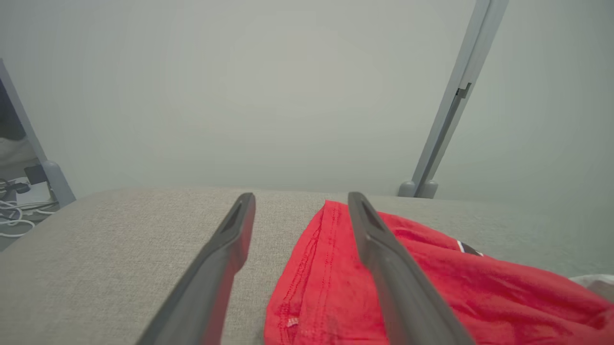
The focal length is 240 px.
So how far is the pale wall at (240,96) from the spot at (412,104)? 39.1 centimeters
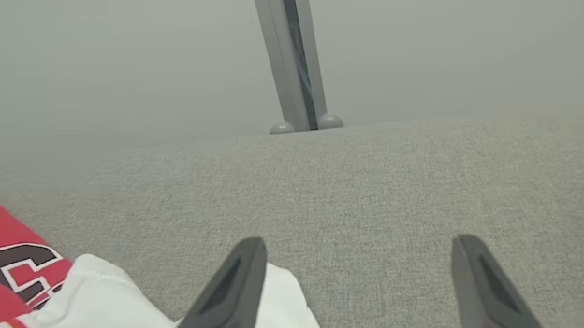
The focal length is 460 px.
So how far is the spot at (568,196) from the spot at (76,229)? 31.1 centimeters
